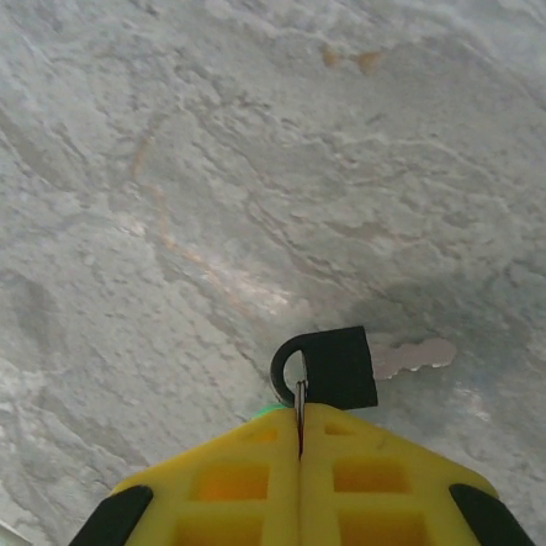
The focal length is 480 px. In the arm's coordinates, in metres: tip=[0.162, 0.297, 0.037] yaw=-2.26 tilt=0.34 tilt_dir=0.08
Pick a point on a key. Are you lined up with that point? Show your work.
Key: pixel (332, 367)
Spot straight below the gripper: (316, 395)
Offset right in the picture ~ 0.003 m
Offset up in the picture ~ 0.006 m
Picture right, in the arm's axes = (cos(yaw), sin(yaw)) = (cos(-2.26), sin(-2.26)) = (-0.636, -0.772)
Picture up, in the arm's axes = (-sin(yaw), cos(yaw)) = (0.772, -0.636)
Move = offset right * picture right + offset up * picture up = 0.003 * (-0.636, -0.772) + 0.006 * (0.772, -0.636) = (0.003, -0.006) m
Target = tip + move = (0.162, 0.297) + (0.003, -0.006) = (0.165, 0.291) m
Length of the move = sqrt(0.003**2 + (-0.006)**2) = 0.007 m
Lined up (within 0.02 m)? 0.007 < 0.02, so yes
